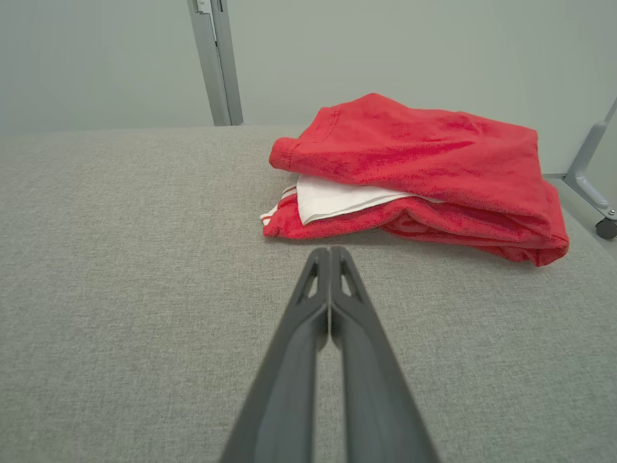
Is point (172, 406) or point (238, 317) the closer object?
point (172, 406)

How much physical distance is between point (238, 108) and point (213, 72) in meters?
0.087

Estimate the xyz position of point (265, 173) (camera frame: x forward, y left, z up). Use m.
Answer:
(0.320, 0.042, 0.059)

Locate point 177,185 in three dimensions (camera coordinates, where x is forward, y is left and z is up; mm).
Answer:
(302, 123, 44)

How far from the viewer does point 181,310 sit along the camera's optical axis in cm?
20.1

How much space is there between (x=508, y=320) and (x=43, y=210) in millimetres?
370

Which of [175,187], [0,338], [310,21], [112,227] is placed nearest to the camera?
[0,338]

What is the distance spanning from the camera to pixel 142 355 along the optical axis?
7.15 inches

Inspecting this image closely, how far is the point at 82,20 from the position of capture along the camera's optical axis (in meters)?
0.581

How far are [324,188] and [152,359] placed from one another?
158 millimetres

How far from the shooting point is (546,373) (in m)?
0.170

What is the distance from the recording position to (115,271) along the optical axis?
0.223 metres

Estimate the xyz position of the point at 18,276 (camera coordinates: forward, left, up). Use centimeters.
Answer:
(22.0, 20.2, -3.1)

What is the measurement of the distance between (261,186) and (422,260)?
161mm

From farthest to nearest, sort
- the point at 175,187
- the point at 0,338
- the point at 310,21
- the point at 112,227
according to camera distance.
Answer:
the point at 310,21 > the point at 175,187 > the point at 112,227 > the point at 0,338

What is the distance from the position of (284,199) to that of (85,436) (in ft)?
0.618

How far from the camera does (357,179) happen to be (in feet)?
0.744

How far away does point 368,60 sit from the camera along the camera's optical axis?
64.4 cm

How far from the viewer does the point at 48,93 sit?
2.172ft

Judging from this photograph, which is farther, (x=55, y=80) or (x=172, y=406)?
(x=55, y=80)

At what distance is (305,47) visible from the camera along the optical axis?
631 millimetres

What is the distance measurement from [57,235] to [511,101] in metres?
0.851

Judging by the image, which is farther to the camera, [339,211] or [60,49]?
[60,49]
